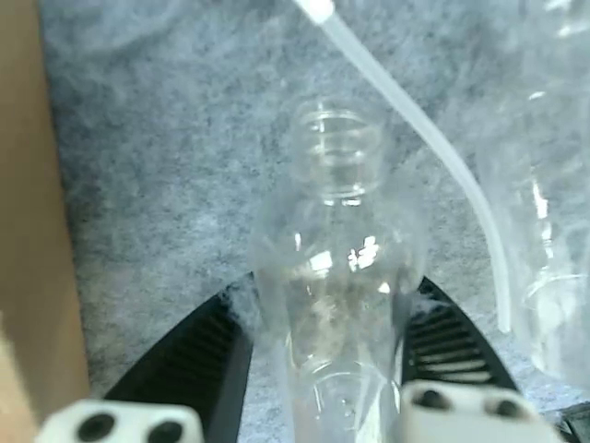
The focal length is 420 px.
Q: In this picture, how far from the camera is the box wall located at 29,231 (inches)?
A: 3.0 in
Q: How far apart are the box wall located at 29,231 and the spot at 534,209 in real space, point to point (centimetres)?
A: 12.3 cm
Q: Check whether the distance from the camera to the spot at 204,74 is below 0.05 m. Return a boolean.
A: false
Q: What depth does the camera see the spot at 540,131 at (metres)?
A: 0.099 m
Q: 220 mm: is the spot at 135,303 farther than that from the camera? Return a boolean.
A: false
